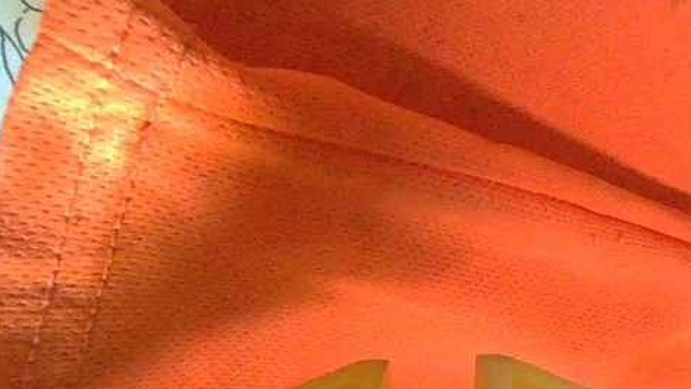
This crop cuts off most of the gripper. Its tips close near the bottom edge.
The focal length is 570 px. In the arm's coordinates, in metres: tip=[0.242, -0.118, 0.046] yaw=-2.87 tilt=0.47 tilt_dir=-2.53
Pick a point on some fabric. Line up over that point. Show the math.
Fabric: at (423, 99)
Spot straight below the gripper: (388, 326)
Offset right in the image ≈ 0.013 m
Offset up in the image ≈ 0.041 m
Image right, in the arm's axes = (cos(yaw), sin(yaw)) = (cos(-2.87), sin(-2.87)) = (-0.963, -0.268)
Image up, in the arm's axes = (-sin(yaw), cos(yaw)) = (0.268, -0.963)
Move = offset right · image right + offset up · image up = 0.013 · (-0.963, -0.268) + 0.041 · (0.268, -0.963) = (-0.002, -0.043) m
Goal = tip + move = (0.242, -0.118) + (-0.002, -0.043) = (0.240, -0.161) m
Distance to move = √((-0.002)² + (-0.043)²) = 0.043 m
Already lined up (within 0.02 m)? 0.043 ≥ 0.02, so no
